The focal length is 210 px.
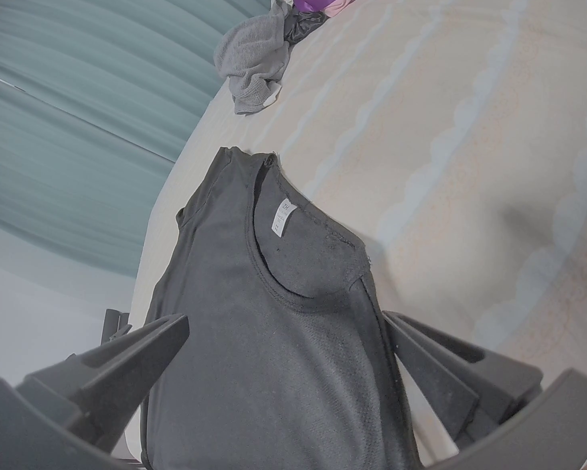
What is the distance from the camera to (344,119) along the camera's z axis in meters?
0.166

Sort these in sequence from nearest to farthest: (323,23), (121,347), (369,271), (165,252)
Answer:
(121,347) → (369,271) → (323,23) → (165,252)

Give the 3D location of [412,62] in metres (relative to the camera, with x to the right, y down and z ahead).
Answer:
(0.101, -0.137, 0.123)

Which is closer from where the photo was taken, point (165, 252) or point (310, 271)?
point (310, 271)

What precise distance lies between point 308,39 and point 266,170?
0.295 metres

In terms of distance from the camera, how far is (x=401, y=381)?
85 millimetres

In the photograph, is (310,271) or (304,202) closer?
(310,271)

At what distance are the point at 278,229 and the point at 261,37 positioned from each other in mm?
383

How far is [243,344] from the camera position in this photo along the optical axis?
169 millimetres

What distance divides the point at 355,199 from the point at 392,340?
0.289 ft

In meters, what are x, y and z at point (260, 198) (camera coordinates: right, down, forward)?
(-0.036, -0.040, 0.220)

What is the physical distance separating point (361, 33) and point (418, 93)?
15.7cm

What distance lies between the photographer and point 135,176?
1.349 m

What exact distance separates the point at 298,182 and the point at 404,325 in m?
0.143

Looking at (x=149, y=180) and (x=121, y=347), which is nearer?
(x=121, y=347)

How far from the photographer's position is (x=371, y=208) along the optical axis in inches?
4.98

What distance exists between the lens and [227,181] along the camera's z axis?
29.3 cm

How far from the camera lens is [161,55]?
86.2 cm

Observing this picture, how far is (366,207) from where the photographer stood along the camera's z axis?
0.425 ft

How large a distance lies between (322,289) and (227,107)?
613 mm

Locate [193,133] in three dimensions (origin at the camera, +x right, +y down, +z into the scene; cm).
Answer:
(-55.3, -55.9, 98.9)

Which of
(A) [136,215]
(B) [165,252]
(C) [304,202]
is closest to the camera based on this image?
(C) [304,202]

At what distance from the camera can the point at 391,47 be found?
0.143 m
